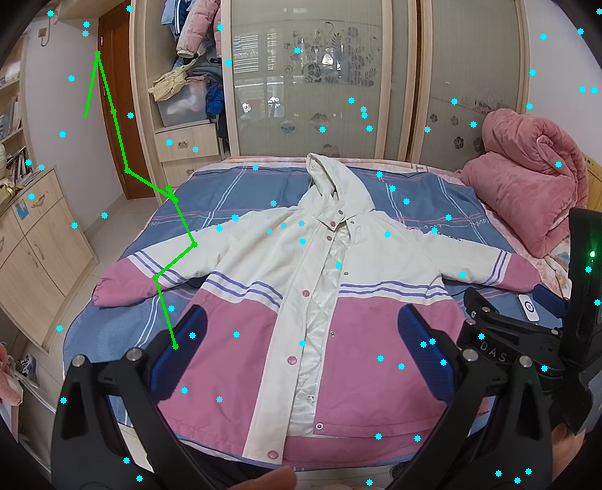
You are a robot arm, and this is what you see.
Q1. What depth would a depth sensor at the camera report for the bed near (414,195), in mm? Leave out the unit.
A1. 823

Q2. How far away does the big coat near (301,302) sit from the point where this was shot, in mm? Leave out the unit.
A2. 447

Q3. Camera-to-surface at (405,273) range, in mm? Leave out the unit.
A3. 461

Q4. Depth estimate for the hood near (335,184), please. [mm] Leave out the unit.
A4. 736

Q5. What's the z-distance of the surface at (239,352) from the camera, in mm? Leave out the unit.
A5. 333

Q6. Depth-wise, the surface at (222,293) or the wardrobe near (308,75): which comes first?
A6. surface at (222,293)

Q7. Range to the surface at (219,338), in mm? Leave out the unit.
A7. 346

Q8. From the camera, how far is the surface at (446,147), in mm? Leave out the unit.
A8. 1066

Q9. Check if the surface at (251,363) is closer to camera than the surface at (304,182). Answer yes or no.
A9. yes

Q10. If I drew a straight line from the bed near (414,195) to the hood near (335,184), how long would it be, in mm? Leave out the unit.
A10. 347

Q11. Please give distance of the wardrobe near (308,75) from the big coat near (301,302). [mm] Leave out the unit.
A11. 1006

